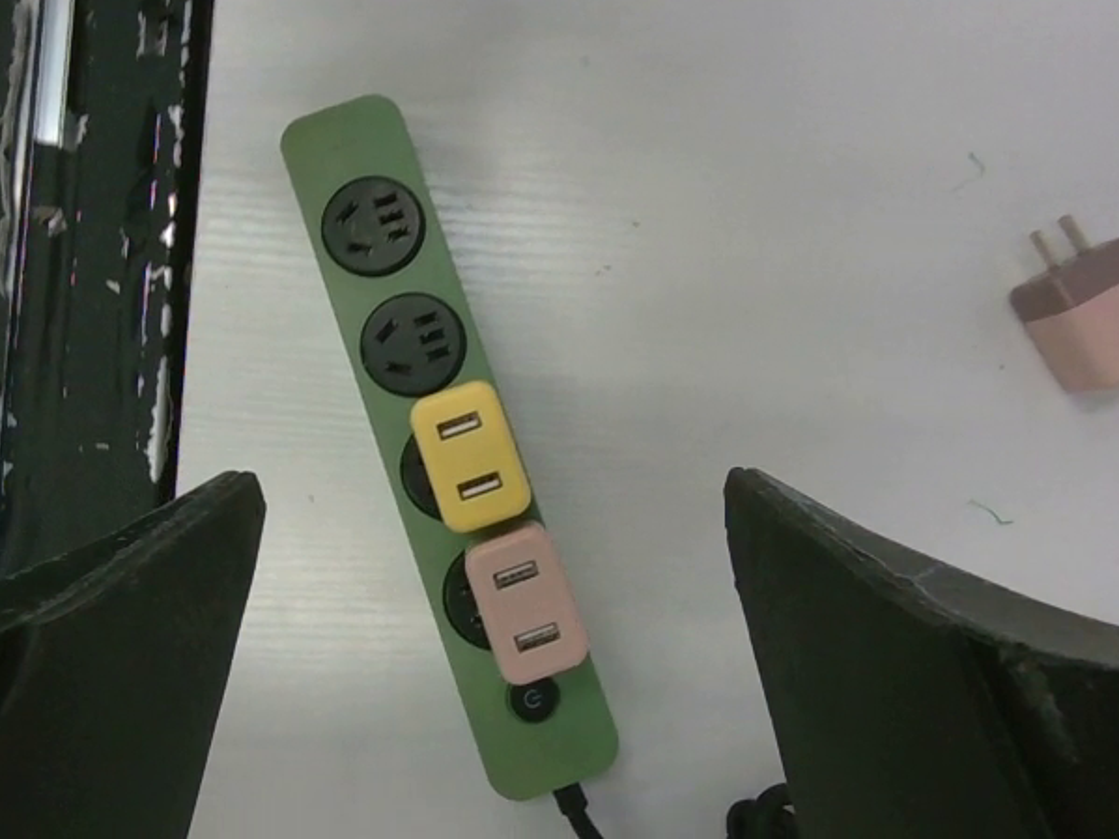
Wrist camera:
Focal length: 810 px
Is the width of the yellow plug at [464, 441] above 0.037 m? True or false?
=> false
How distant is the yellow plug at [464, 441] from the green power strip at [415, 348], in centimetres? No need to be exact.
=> 6 cm
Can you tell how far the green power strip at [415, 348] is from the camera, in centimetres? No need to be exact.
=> 28 cm
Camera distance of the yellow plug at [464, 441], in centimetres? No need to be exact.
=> 23 cm
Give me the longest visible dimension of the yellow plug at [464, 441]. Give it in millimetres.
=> 40 mm
